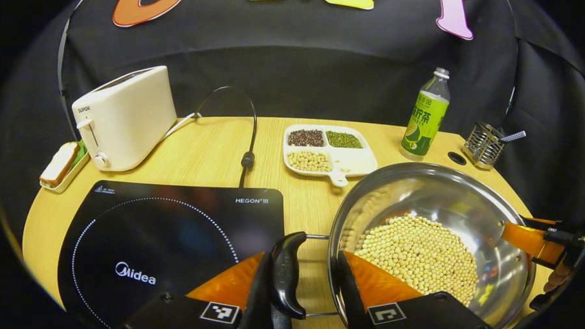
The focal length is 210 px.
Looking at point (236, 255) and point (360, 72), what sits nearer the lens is point (236, 255).
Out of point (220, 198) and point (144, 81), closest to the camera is point (220, 198).
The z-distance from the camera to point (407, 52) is 0.413m.
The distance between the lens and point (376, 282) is 0.091m.
